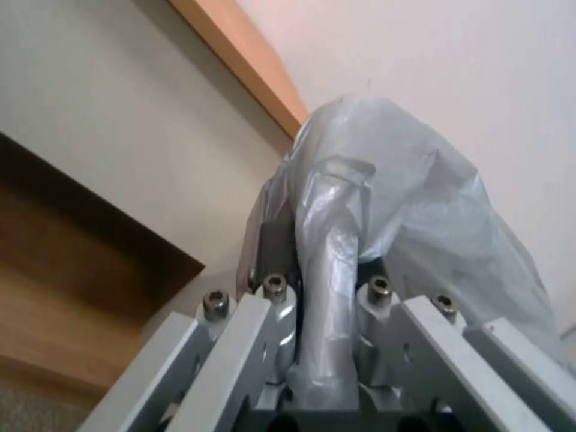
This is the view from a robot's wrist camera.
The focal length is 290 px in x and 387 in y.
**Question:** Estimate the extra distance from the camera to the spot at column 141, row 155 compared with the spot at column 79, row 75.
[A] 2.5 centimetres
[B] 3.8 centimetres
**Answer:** B

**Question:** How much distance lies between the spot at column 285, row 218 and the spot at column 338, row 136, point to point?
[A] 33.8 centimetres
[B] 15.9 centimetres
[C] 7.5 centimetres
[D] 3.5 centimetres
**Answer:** D

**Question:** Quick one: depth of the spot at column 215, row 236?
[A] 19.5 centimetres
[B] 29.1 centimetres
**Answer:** B

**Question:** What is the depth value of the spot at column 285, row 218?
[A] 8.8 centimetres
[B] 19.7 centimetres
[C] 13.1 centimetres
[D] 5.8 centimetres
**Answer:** C

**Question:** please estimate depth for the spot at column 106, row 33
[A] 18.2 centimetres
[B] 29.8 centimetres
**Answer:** A

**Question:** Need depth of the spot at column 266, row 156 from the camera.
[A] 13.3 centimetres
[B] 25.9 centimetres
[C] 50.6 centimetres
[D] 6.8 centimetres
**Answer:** B

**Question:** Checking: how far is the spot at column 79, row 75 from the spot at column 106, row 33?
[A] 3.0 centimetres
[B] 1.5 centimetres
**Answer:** A

